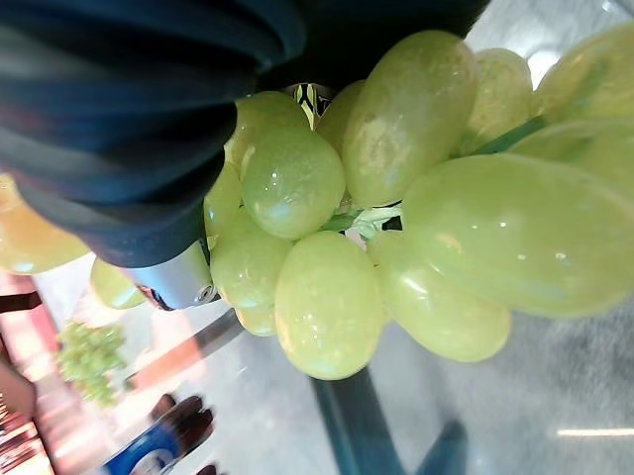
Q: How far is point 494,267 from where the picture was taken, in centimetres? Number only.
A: 6.6
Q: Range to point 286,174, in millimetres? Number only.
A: 74
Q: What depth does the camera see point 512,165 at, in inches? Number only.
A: 2.6
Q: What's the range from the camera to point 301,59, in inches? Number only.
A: 3.2
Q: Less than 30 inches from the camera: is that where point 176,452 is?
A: Yep
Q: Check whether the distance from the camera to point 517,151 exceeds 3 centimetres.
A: Yep
